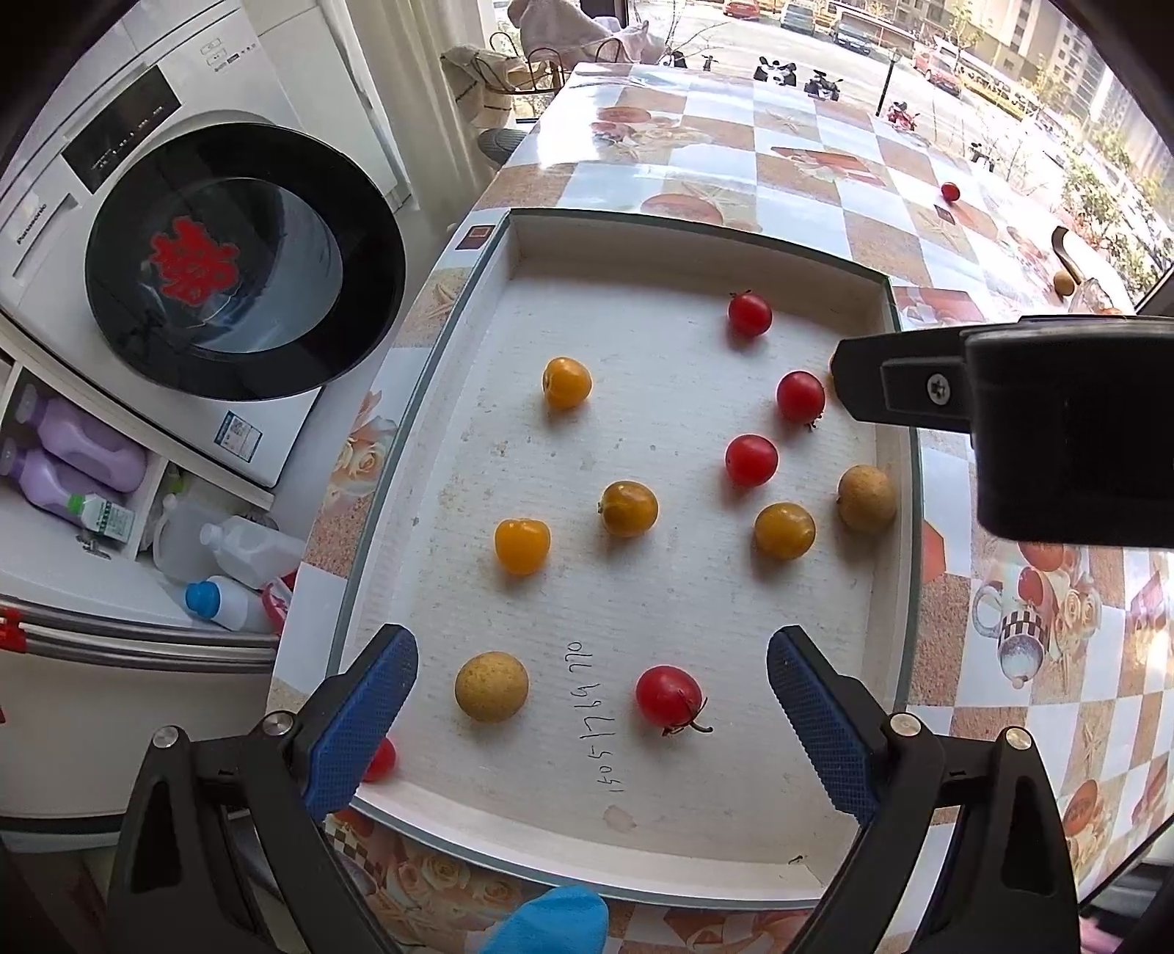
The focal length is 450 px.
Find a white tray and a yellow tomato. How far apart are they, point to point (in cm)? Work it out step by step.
White tray: at (723, 820), depth ≈ 14.2 cm
Yellow tomato: at (519, 541), depth ≈ 16.5 cm
Difference in the image plane ≈ 13.7 cm
Depth difference = 16.5 − 14.2 = 2.3 cm
Total distance = √(difference in the image plane² + depth difference²) = √(13.7² + 2.3²) = 13.9 cm
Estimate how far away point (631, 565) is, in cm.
17.6
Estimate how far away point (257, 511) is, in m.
0.79
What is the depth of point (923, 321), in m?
0.21
